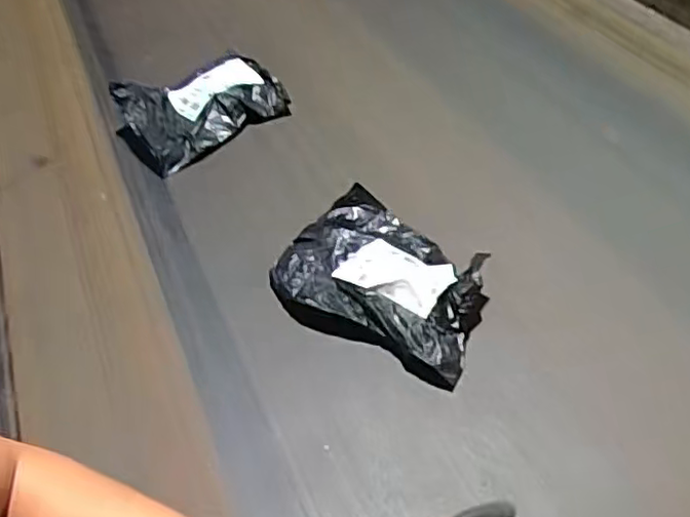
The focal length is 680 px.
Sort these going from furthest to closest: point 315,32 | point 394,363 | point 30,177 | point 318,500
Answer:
point 315,32 → point 30,177 → point 394,363 → point 318,500

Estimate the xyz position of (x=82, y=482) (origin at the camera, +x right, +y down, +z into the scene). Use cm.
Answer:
(-16.0, 13.7, 41.2)

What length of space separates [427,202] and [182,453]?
528 millimetres

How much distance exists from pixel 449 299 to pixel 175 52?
0.83 metres

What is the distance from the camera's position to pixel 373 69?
1004 mm

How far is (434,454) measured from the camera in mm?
562

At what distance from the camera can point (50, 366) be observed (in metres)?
0.66

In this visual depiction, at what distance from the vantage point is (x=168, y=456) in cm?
57.5

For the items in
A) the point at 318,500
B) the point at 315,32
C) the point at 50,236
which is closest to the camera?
the point at 318,500

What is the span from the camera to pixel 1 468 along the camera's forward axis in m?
0.39

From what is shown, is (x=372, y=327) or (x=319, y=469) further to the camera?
(x=372, y=327)

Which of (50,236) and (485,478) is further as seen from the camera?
(50,236)

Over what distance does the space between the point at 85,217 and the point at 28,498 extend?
46.9 centimetres

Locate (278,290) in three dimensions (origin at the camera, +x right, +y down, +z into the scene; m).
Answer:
(-0.067, 0.032, 0.679)

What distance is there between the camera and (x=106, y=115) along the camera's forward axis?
0.93 metres

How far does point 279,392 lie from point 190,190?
0.32 meters

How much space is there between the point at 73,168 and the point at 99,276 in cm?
21.1

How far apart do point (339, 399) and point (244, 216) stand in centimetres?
26.6

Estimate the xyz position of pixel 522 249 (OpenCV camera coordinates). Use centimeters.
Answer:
(26.7, -1.3, 101.9)

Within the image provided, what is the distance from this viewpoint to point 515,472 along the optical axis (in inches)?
21.74

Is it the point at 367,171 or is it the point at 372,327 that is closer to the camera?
the point at 372,327

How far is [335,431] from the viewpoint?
0.58m

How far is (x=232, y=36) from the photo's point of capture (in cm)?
114.0
